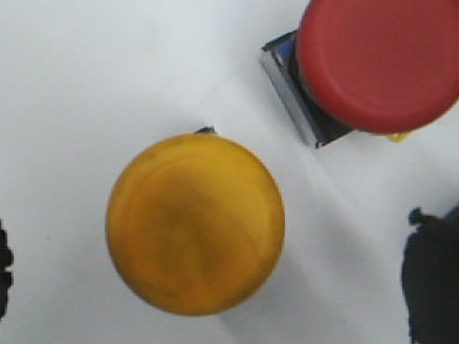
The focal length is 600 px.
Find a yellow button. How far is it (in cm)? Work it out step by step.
Pixel: (196, 215)
Endpoints: (166, 139), (223, 309)
Apparent span = √((223 - 166)² + (309 - 139)²) = 179 px
True span ≈ 3.8 cm
Depth = focal length × true span / apparent span = 600 × 3.8 / 179 = 12.7 cm
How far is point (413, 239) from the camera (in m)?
0.110
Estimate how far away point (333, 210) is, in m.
0.202
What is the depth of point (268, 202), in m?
0.128
